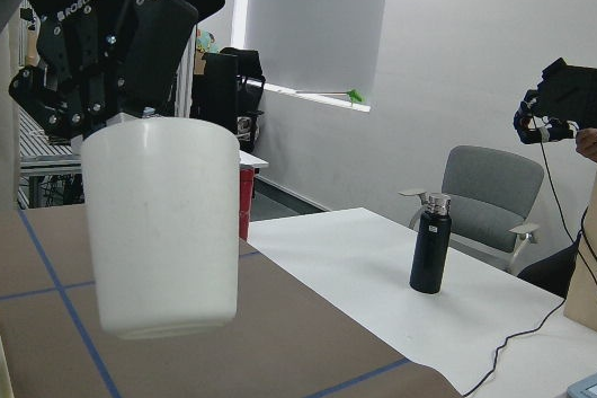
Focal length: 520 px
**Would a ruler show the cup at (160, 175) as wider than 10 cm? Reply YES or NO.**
NO

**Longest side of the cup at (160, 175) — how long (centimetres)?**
about 11.1 cm

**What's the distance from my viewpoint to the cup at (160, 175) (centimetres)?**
about 26.0 cm

